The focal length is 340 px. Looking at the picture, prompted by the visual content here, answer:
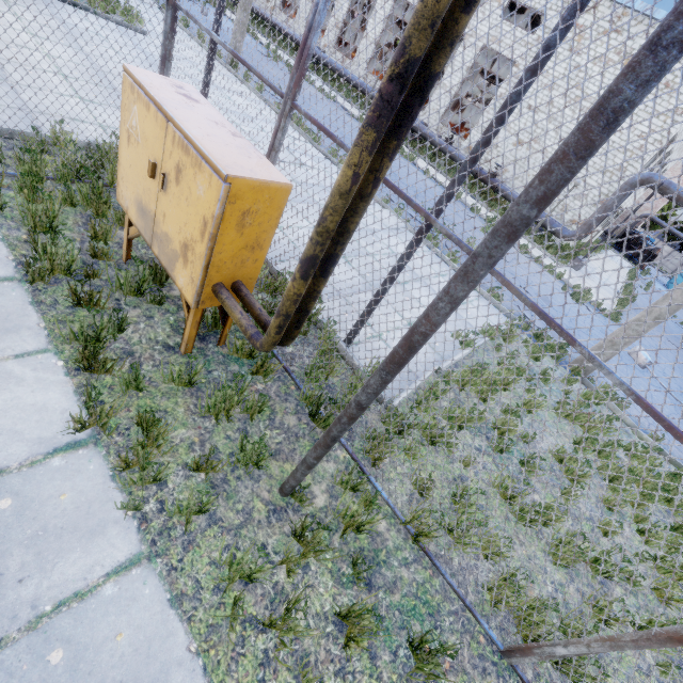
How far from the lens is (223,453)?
3172 millimetres

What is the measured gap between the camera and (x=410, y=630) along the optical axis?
2871 mm

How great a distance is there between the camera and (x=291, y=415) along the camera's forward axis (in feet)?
12.5

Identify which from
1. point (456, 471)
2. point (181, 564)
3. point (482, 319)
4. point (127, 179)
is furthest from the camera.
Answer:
point (482, 319)

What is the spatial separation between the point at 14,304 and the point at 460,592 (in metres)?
5.03

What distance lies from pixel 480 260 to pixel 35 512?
3.19m

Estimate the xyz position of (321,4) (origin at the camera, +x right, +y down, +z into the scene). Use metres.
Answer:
(-0.16, -2.73, 2.77)

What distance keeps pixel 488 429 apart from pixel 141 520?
184 inches

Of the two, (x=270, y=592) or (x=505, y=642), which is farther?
(x=505, y=642)

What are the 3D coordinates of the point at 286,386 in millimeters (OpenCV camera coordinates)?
(-651, 537, 4047)

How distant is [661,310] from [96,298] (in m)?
10.2

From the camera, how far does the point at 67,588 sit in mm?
2143

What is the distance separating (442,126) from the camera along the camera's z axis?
26594 mm

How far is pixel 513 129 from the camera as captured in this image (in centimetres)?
2361

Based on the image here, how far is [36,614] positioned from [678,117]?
29.5 metres

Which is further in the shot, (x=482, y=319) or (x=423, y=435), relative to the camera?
(x=482, y=319)

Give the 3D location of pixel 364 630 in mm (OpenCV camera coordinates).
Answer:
(167, 2100, 2484)

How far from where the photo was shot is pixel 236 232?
282 cm

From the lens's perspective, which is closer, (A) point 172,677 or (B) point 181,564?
(A) point 172,677

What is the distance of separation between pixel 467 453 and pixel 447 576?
1.75 m

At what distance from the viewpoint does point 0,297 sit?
10.5 ft

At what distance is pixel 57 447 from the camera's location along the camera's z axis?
262 cm

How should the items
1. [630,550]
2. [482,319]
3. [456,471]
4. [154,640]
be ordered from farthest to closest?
[482,319]
[630,550]
[456,471]
[154,640]
